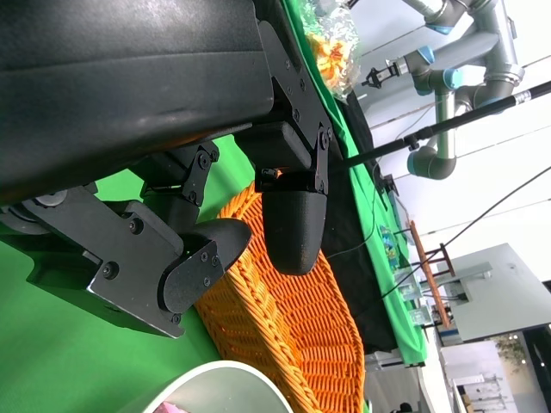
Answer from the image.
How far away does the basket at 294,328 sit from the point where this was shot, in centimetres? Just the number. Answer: 45
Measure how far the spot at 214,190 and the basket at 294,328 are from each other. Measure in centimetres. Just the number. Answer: 21
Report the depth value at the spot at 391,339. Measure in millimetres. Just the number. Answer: 1017
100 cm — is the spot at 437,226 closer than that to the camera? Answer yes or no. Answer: No
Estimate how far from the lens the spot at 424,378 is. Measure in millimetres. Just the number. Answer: 1157
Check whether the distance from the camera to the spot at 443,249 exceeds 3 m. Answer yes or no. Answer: No
